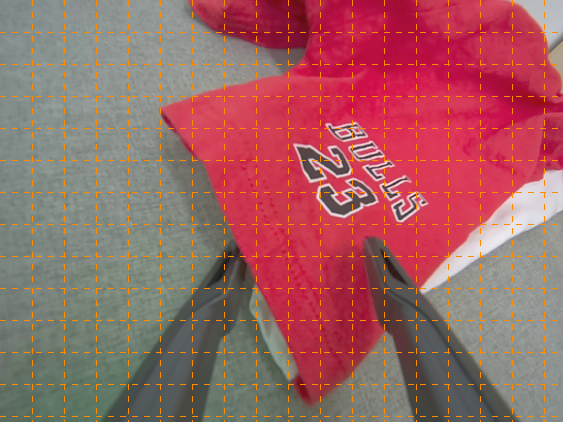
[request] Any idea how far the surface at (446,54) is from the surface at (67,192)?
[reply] Approx. 208 mm.
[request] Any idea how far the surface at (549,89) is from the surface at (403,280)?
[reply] Approx. 202 mm.
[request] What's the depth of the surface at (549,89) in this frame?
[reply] Approx. 179 mm.
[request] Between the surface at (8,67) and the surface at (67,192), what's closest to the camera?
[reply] The surface at (67,192).
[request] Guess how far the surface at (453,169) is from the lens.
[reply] Approx. 160 mm.
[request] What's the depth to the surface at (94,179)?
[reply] Approx. 106 mm.
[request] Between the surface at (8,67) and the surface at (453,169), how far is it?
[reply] Approx. 219 mm.
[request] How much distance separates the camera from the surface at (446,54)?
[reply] Approx. 171 mm.
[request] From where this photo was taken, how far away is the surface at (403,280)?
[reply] Approx. 82 mm.
